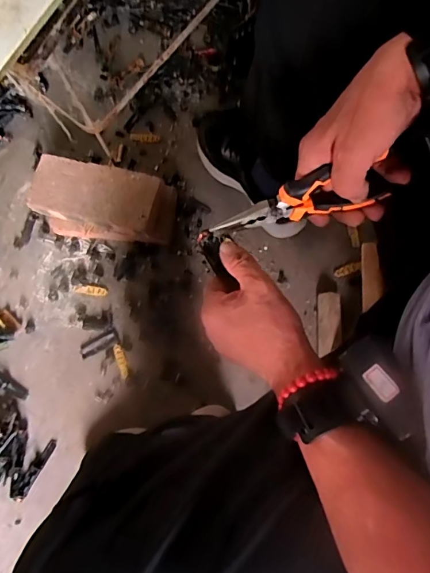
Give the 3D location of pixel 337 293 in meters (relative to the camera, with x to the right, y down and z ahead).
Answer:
(0.211, 0.012, 0.763)

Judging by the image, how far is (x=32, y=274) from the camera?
31.38 inches

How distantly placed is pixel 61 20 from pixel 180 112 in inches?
17.74

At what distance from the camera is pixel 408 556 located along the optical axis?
0.838ft

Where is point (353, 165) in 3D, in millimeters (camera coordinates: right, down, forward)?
(99, -87, 318)

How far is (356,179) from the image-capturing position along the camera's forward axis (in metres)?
0.328

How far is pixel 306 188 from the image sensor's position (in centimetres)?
35.7

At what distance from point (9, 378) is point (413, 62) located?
0.740 m

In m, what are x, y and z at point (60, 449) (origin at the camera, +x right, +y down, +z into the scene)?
(-0.259, 0.273, 0.739)

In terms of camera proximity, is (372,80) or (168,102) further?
(168,102)

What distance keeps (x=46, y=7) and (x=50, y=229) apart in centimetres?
45.5

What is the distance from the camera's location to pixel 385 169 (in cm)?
36.0

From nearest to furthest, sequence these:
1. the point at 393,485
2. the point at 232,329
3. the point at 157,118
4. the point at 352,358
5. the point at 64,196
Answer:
1. the point at 393,485
2. the point at 352,358
3. the point at 232,329
4. the point at 64,196
5. the point at 157,118

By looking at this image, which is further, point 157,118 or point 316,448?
point 157,118

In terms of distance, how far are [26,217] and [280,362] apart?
66.7 centimetres

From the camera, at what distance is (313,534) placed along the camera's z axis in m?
0.321

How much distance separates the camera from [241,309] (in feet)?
1.144

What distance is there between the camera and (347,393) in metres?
0.313

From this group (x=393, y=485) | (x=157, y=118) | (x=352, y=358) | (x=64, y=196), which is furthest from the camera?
(x=157, y=118)

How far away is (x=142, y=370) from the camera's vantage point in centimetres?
75.2

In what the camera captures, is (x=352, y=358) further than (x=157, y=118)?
No

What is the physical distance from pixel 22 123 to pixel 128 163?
0.221 m

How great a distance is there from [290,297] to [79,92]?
0.579 metres
